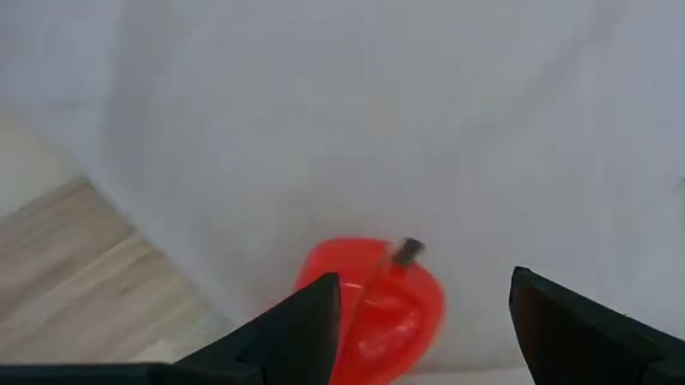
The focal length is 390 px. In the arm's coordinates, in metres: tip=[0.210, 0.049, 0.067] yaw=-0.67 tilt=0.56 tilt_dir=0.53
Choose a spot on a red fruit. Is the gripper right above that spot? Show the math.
Red fruit: pixel (373, 314)
Going straight down, the gripper lands at: (392, 286)
Gap right in the image ≈ -0.008 m
Gap up in the image ≈ -0.010 m
Image right, in the arm's axes = (cos(yaw), sin(yaw)) = (cos(-0.67), sin(-0.67)) = (0.784, -0.621)
Image up, in the arm's axes = (-sin(yaw), cos(yaw)) = (0.621, 0.784)
Move = gap right × image right + gap up × image up = -0.008 × (0.784, -0.621) + (-0.010) × (0.621, 0.784) = (-0.012, -0.003) m
New position = tip + move = (0.210, 0.049) + (-0.012, -0.003) = (0.198, 0.046) m
Length of the move = √((-0.012)² + (-0.003)²) = 0.012 m
Lined up (within 0.02 m)? 0.012 < 0.02, so yes
